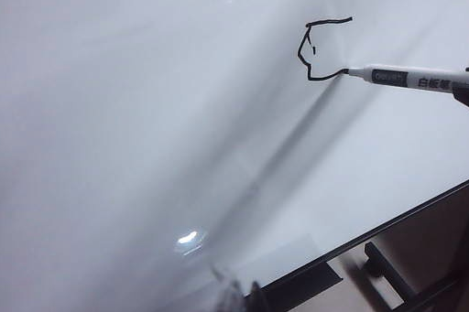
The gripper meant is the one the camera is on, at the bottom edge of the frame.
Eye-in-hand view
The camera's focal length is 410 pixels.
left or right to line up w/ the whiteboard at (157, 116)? left
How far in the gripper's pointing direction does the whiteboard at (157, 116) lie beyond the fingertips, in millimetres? 179
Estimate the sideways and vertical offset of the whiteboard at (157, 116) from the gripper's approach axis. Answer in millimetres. left: 76, then down: 45
